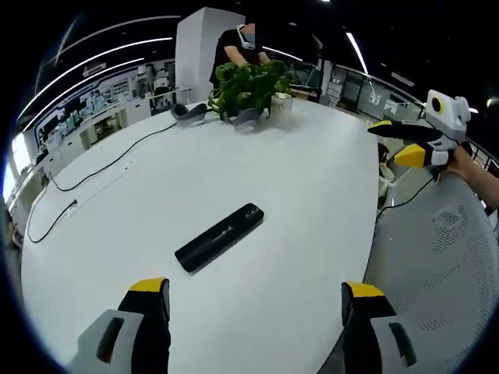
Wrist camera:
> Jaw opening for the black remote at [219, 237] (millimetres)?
40 mm or so.
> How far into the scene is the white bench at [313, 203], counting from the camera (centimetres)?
The camera is 30.7 cm from the white bench at [313, 203].
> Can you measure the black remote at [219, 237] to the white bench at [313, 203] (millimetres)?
About 186 mm.
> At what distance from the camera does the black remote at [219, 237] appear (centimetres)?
I'd say 22.7 cm.
